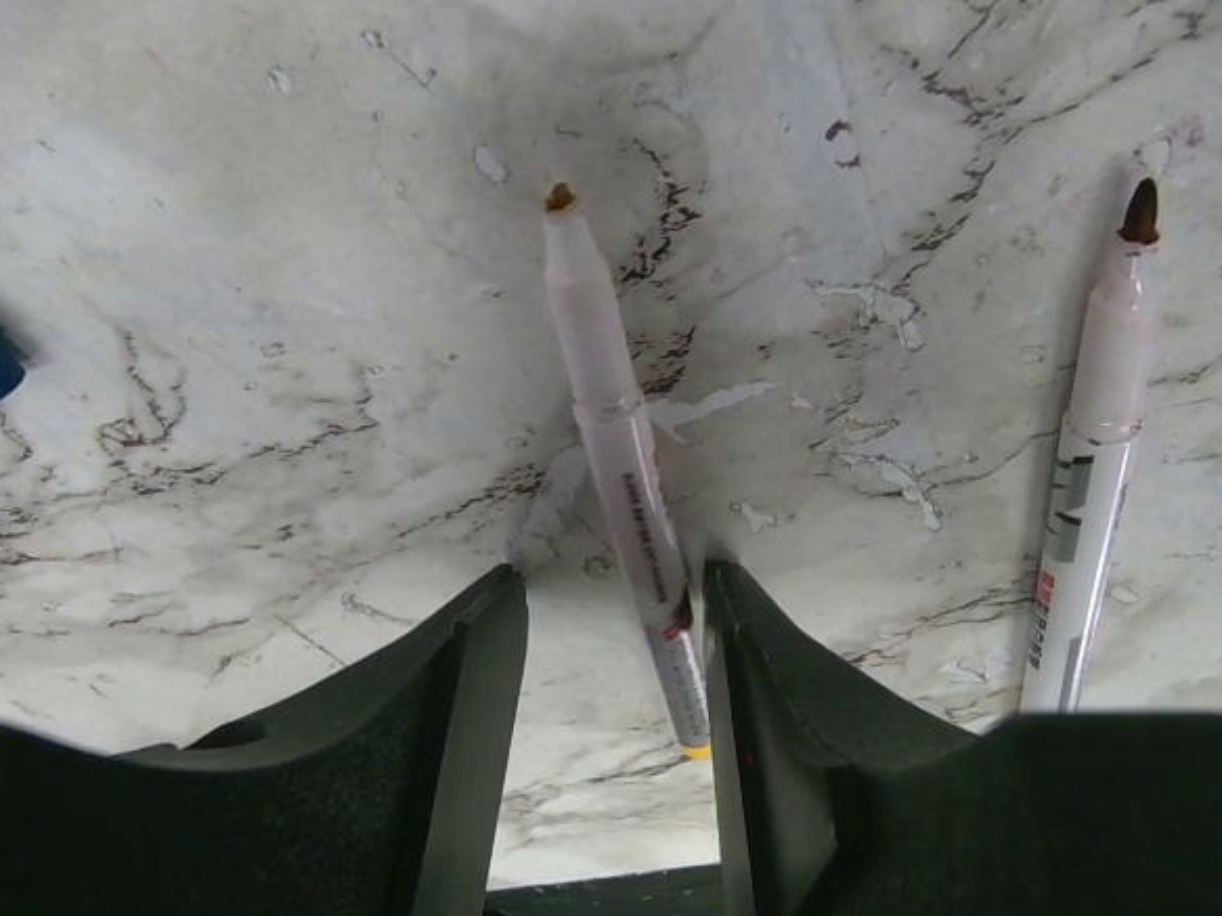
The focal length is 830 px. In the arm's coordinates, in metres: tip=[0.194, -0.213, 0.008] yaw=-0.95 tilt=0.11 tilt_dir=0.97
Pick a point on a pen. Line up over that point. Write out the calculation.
Pen: pixel (1101, 422)
Going straight down, the gripper lands at: (611, 576)
Error right in the picture: about 0.068 m
Error up in the picture: about 0.046 m
Picture right, in the arm's axes = (cos(yaw), sin(yaw)) = (cos(-0.95), sin(-0.95)) = (0.582, -0.813)
Picture up, in the arm's axes = (-sin(yaw), cos(yaw)) = (0.813, 0.582)
Move = error right * picture right + error up * picture up = 0.068 * (0.582, -0.813) + 0.046 * (0.813, 0.582) = (0.077, -0.029) m
Target = tip + move = (0.194, -0.213) + (0.077, -0.029) = (0.271, -0.242) m
Length of the move = sqrt(0.077^2 + (-0.029)^2) = 0.082 m
Already lined up (within 0.02 m)? 0.082 >= 0.02, so no
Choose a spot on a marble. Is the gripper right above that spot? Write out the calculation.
Marble: pixel (258, 177)
Going straight down, the gripper lands at: (611, 576)
Error right in the picture: about -0.039 m
Error up in the picture: about 0.076 m
Picture right, in the arm's axes = (cos(yaw), sin(yaw)) = (cos(-0.95), sin(-0.95)) = (0.582, -0.813)
Picture up, in the arm's axes = (-sin(yaw), cos(yaw)) = (0.813, 0.582)
Move = error right * picture right + error up * picture up = -0.039 * (0.582, -0.813) + 0.076 * (0.813, 0.582) = (0.039, 0.076) m
Target = tip + move = (0.194, -0.213) + (0.039, 0.076) = (0.233, -0.137) m
Length of the move = sqrt(0.039^2 + 0.076^2) = 0.085 m
Lined up (within 0.02 m)? 0.085 >= 0.02, so no
